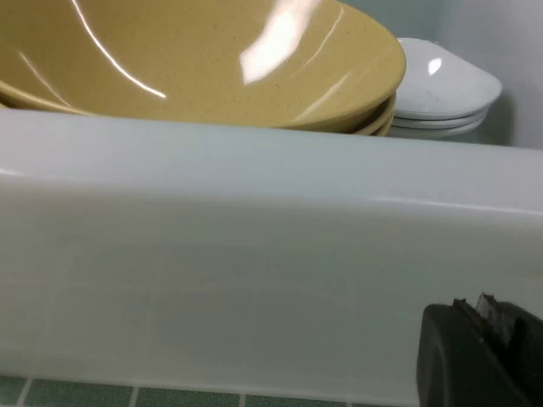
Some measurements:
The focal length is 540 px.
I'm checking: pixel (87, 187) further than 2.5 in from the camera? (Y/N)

Y.

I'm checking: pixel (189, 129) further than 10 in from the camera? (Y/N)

N.

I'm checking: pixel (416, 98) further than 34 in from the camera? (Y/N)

N.

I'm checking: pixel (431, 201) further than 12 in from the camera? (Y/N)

N.

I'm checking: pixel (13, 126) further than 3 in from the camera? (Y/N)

Y.

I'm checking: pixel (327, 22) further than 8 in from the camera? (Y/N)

Y.

